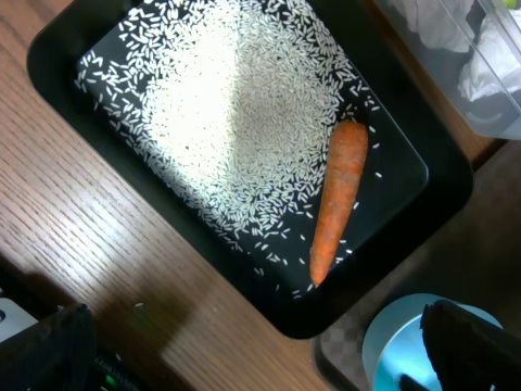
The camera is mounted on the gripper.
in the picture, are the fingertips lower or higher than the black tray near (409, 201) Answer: lower
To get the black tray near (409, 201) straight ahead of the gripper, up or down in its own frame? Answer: down
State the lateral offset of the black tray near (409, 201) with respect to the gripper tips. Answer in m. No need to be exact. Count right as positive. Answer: 0.13
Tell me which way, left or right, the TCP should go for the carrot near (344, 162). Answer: right
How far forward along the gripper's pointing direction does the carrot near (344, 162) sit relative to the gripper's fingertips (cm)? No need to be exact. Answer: 17
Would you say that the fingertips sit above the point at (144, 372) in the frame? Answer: yep
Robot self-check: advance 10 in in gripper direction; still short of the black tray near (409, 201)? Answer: nope
